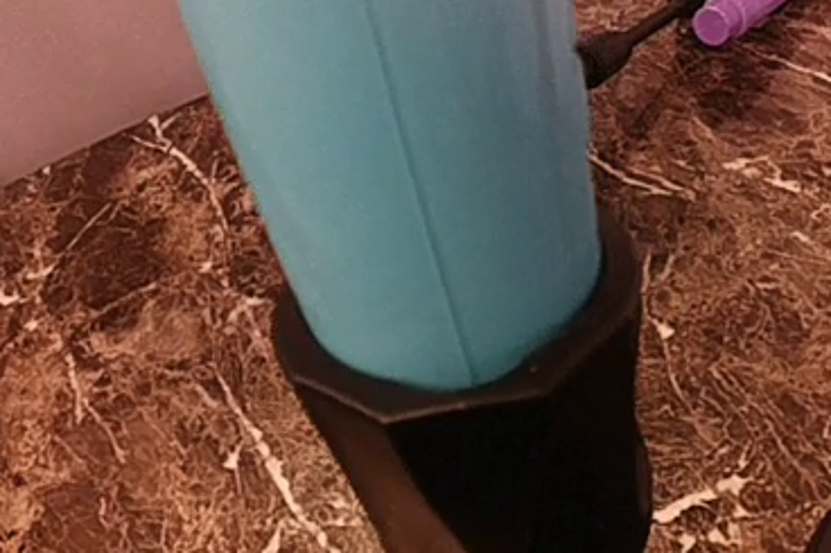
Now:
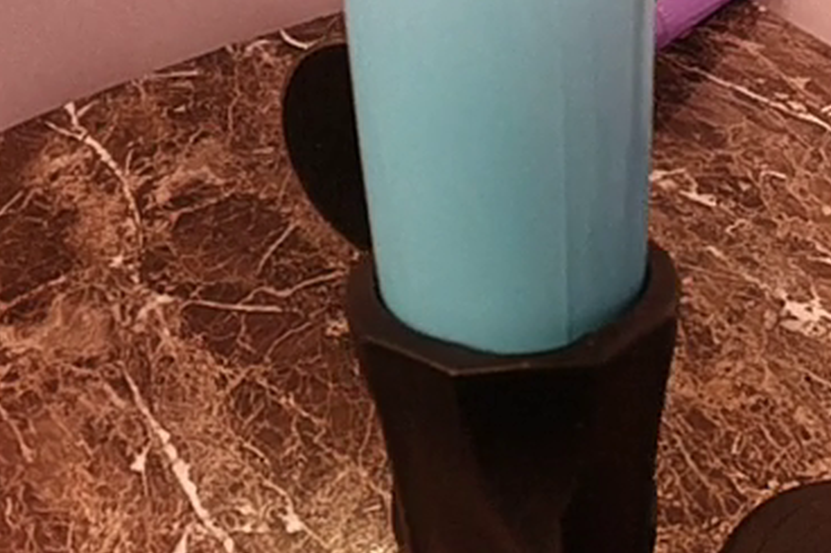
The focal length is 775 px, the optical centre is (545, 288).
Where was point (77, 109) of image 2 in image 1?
[161, 122]
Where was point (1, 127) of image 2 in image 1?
[85, 143]
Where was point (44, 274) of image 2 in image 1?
[134, 281]
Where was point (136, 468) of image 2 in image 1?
[229, 466]
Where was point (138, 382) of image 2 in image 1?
[230, 383]
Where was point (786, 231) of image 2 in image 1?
out of view
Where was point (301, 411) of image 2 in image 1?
hidden
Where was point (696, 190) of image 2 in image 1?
[780, 177]
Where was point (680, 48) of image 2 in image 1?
[757, 37]
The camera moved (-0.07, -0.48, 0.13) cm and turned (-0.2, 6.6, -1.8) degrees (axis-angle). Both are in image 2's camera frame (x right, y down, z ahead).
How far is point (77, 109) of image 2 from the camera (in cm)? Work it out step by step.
Same point in image 1: (161, 122)
Lens distortion: too large to triangulate
Depth ≈ 44.3 cm
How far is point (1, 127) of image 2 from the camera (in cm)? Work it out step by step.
Same point in image 1: (85, 143)
Lens distortion: too large to triangulate
Depth ≈ 46.0 cm
